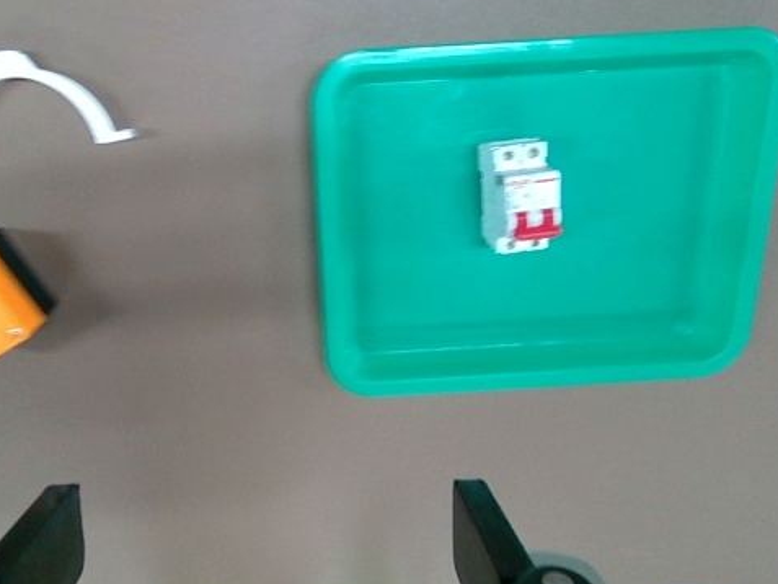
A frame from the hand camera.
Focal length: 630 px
1. Depth estimate for the circuit breaker seen at (521, 183), please.
approximately 425 mm
2. Given the gripper's current pointing direction, how far ahead of the fingertips is the green tray seen at (661, 126)?
approximately 318 mm
3. In the gripper's frame, what is the left/right and up/down move toward the circuit breaker seen at (521, 183)?
157 mm right, 83 mm up
4. Horizontally speaking, is the green tray seen at (661, 126) right of the tool tip? True or false?
true
